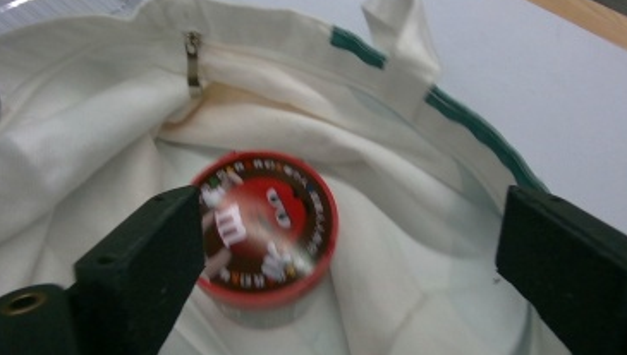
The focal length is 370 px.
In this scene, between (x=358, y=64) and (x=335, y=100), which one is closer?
(x=358, y=64)

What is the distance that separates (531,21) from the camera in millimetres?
343

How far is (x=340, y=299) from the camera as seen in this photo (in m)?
0.197

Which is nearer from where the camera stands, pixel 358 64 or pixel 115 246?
pixel 115 246

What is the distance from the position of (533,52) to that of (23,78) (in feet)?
1.214

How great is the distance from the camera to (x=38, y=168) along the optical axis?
0.573 ft

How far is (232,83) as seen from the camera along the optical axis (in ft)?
0.686

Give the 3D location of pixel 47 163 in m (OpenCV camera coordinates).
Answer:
(-0.125, -0.006, 0.176)

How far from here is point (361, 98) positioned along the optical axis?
0.196m

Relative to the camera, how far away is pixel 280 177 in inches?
6.12

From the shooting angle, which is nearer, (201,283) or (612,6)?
(201,283)

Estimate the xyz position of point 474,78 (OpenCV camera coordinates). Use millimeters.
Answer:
(131, -81, 300)

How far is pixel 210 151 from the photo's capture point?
24.1 centimetres

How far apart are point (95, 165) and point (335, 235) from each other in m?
0.132

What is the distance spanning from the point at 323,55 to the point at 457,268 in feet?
0.443

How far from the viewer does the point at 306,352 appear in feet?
0.622

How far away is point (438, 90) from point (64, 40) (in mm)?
186
